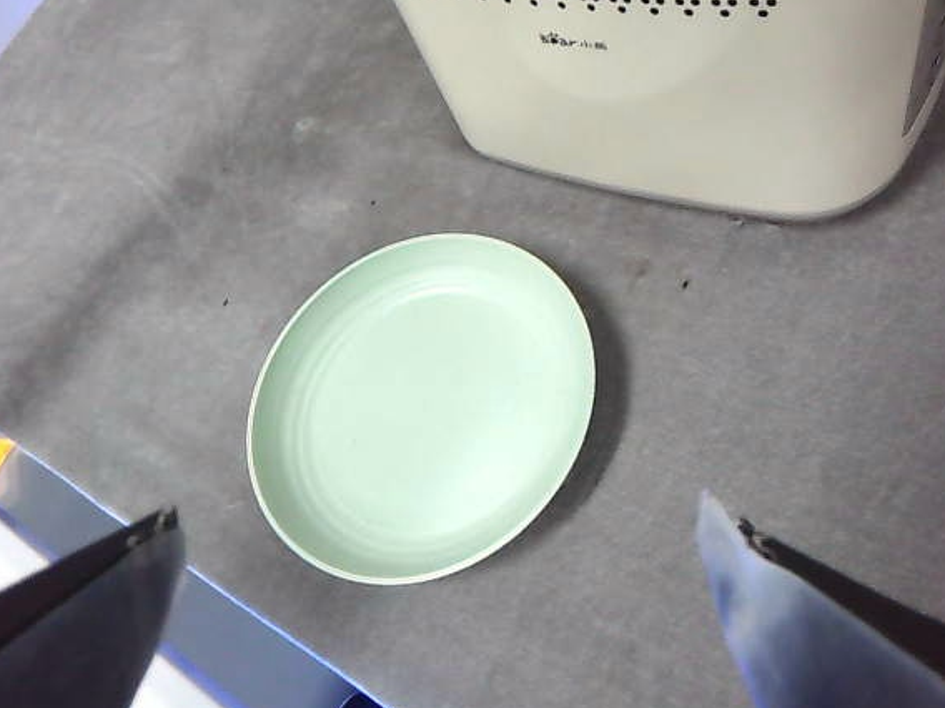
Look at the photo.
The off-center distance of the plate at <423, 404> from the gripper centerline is 1.3 centimeters to the left.
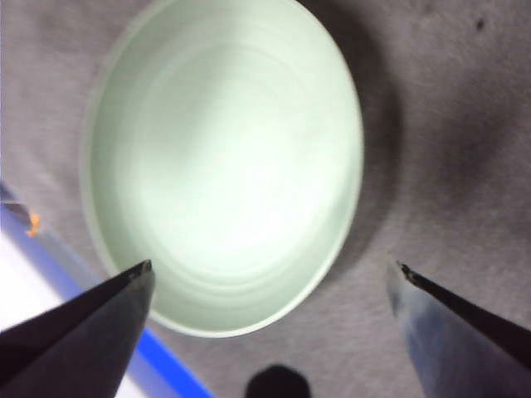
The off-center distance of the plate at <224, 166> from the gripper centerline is 2.9 centimeters to the left.
